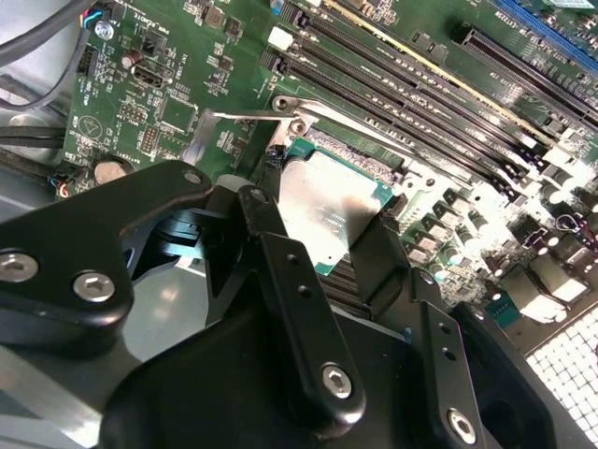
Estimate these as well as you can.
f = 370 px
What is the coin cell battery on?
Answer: The coin cell battery is on the green circuit board.
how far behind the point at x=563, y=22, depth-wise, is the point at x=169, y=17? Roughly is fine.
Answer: 3 centimetres
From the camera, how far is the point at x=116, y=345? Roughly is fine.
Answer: 7 centimetres
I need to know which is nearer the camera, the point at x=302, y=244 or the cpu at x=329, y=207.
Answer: The point at x=302, y=244
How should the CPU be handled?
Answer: Grip it gently by its edges and keep it level, without touching the contacts underneath.
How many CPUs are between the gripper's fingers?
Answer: One
